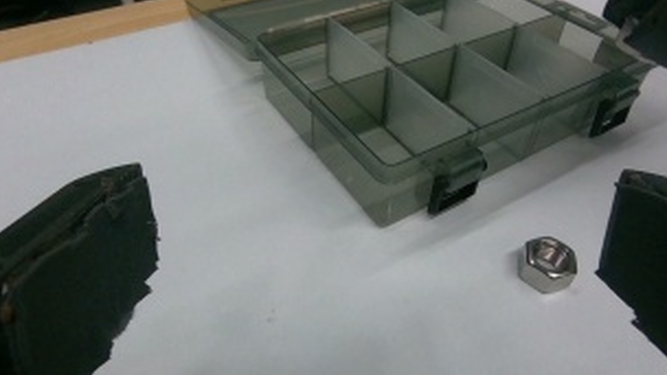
Q1. Width of the small nut please.
A1. I'd put it at 2.3 cm.

Q2. Tell me the distance from the viewpoint to the small nut.
A2. Maybe 19.7 cm.

